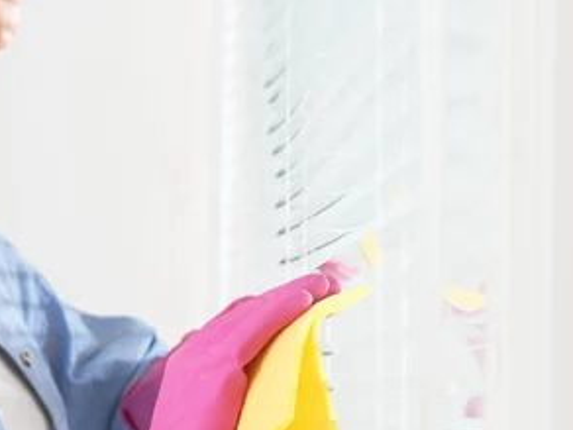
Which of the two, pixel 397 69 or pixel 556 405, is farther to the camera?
pixel 397 69

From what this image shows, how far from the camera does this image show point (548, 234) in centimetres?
55

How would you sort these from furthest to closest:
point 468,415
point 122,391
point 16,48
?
point 16,48 > point 122,391 > point 468,415

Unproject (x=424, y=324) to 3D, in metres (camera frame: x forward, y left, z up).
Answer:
(0.79, -0.08, -0.07)

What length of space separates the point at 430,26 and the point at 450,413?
0.23m

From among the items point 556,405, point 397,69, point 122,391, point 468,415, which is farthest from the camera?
point 122,391

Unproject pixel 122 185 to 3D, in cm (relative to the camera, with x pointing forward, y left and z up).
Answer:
(188, 24, 4)

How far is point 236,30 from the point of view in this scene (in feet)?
5.72

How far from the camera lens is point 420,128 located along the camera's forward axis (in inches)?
31.7

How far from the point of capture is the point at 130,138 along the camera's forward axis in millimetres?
1881

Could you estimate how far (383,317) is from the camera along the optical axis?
93cm

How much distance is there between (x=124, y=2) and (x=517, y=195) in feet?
4.53

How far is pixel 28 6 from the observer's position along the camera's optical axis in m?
1.87

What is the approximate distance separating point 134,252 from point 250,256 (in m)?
0.34

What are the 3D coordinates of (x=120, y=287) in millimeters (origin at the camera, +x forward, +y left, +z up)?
(1872, 240, -105)

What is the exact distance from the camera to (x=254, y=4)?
161 centimetres

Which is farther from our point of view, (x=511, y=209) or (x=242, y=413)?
(x=242, y=413)

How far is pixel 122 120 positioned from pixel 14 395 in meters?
0.83

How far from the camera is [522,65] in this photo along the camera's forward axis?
582 mm

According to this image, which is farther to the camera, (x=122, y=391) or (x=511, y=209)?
(x=122, y=391)

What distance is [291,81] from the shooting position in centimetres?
136

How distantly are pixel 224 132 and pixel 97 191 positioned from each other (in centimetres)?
23

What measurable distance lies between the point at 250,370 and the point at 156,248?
1.08m
